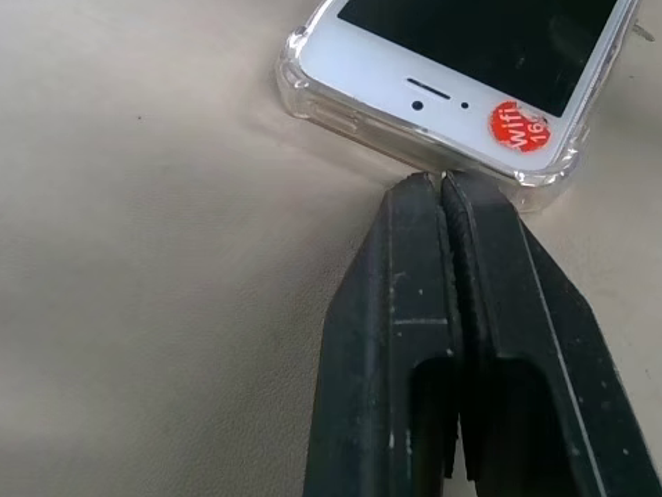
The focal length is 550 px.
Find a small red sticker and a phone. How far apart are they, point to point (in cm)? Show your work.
Small red sticker: at (521, 130), depth ≈ 10.1 cm
Phone: at (468, 36), depth ≈ 11.1 cm
Offset across the image ≈ 2.2 cm
Depth offset = 11.1 - 10.1 = 1.0 cm
Distance = √(offset across the image² + depth offset²) = √(2.2² + 1.0²) = 2.4 cm
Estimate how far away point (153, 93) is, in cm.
10.9
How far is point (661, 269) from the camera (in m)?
0.10
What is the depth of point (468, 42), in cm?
11.0
